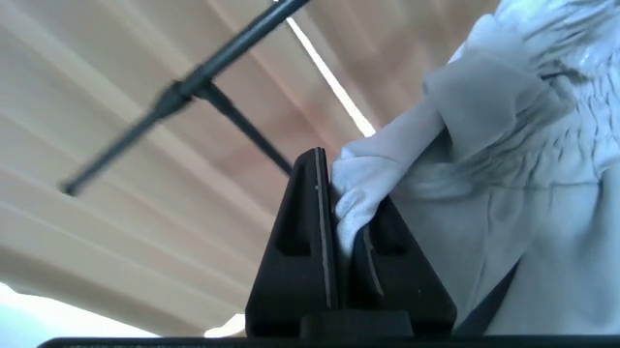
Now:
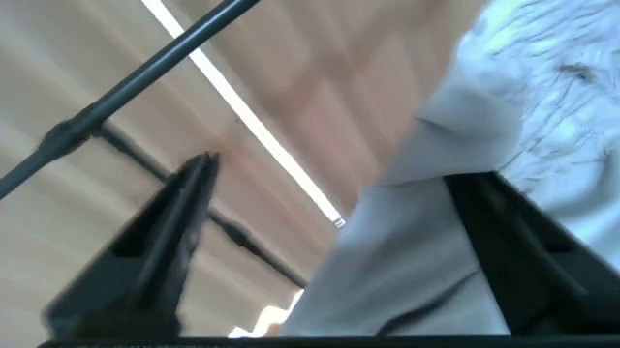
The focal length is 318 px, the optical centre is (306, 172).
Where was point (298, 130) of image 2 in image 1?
[383, 103]
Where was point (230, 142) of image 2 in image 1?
[311, 112]
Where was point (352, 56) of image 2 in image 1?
[453, 21]
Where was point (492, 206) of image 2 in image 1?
on the gripper
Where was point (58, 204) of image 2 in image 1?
[153, 163]
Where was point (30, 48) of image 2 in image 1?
[139, 14]
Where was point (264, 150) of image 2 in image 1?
[346, 122]
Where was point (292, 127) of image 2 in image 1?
[377, 99]
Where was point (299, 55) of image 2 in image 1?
[395, 20]
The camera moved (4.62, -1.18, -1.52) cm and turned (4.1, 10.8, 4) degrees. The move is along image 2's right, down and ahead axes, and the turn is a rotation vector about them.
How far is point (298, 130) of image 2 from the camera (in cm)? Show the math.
In image 1: (383, 103)
Lens distortion: small
Corrected for the turn = (383, 103) rotated by (-4.1, -10.8, -4) degrees = (317, 125)
Shift in x = 317 - 298 = 19 px
Pixels from centre = 317 - 306 = 11 px
Depth = (focal length · move right - pixels from centre · move ahead) / shift = (318 · 4.62 - 11 · (-1.52)) / 19 = (1469.16 - (-16.72)) / 19 = 1485.88 / 19 = 78.2 cm
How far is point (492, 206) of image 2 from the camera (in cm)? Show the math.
In image 1: it moves with the camera, so can't triangulate
Depth ≈ 12.0 cm
